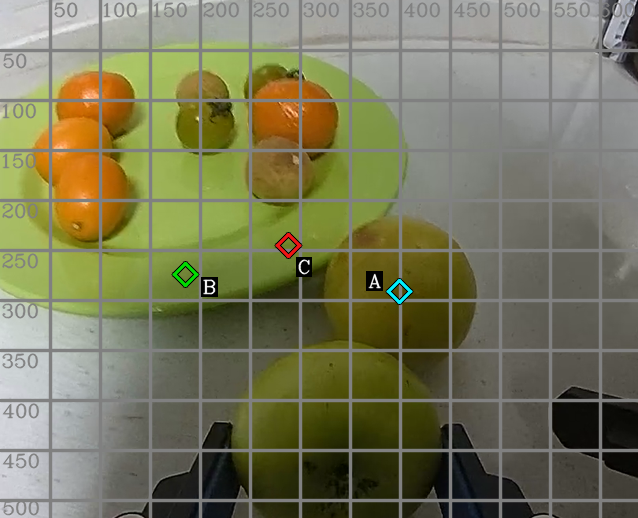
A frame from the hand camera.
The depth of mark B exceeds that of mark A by 31 mm.
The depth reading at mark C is 178 mm.
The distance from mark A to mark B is 77 mm.
